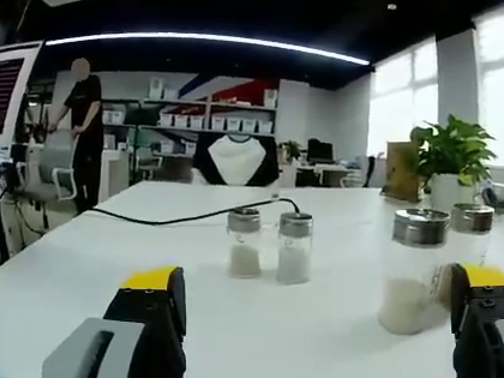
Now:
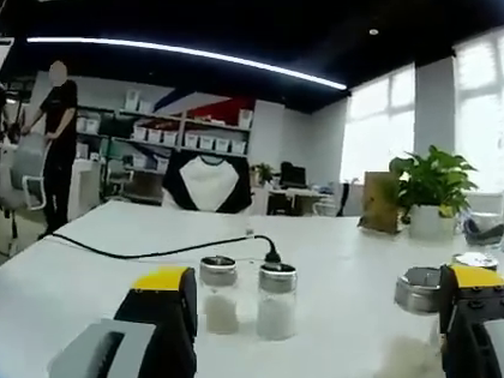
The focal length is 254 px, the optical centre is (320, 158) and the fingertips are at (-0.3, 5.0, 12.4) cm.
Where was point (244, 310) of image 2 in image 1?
[266, 259]
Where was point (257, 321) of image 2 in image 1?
[277, 268]
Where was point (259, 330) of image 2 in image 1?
[279, 276]
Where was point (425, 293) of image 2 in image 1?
[420, 225]
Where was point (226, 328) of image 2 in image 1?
[249, 272]
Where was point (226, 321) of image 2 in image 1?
[249, 267]
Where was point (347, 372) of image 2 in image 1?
[354, 314]
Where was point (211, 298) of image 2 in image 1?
[237, 247]
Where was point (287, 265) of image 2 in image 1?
[306, 214]
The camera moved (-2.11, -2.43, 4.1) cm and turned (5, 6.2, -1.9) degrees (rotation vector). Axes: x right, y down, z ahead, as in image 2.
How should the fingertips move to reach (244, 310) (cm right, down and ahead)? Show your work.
Same point in image 1: (266, 259)
Lens distortion: too large to triangulate
Depth ≈ 29.8 cm
Right of the camera ≈ -10.6 cm
Down from the camera ≈ 21.3 cm
Offset = (right, down, depth) - fingertips = (-10.6, 21.3, 29.8) - (-0.3, 5.0, 12.4) = (-10.3, 16.3, 17.4) cm
Between the fingers? no
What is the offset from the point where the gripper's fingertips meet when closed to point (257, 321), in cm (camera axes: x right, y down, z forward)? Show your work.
Same point in image 1: (277, 268)
Lens distortion: too large to triangulate
Depth ≈ 27.6 cm
Right of the camera ≈ -8.2 cm
Down from the camera ≈ 21.4 cm
Offset = (right, down, depth) - fingertips = (-8.2, 21.4, 27.6) - (-0.3, 5.0, 12.4) = (-7.9, 16.4, 15.2) cm
Between the fingers? no
